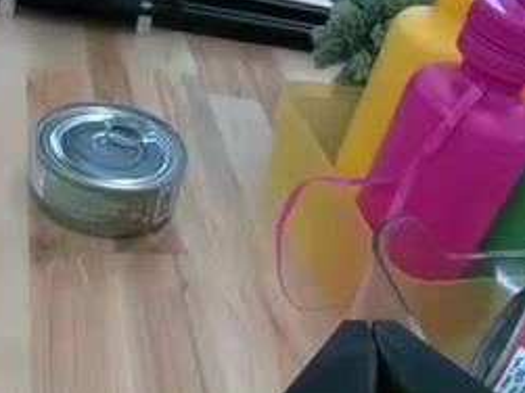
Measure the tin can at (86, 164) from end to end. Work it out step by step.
Real size ≈ 7.9 cm
Edges: (33, 151), (179, 187)
Size in pixels = √((179 − 33)² + (187 − 151)²) = 150 px
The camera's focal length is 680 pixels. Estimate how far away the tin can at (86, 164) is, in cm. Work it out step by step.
Depth = focal length × real size / size in pixels = 680 × 7.9 / 150 = 35.8 cm
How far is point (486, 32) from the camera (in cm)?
30.3
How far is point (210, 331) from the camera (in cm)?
34.7
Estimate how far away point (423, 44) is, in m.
0.377
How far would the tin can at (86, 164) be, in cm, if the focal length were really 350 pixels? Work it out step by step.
Depth = focal length × real size / size in pixels = 350 × 7.9 / 150 = 18.4 cm
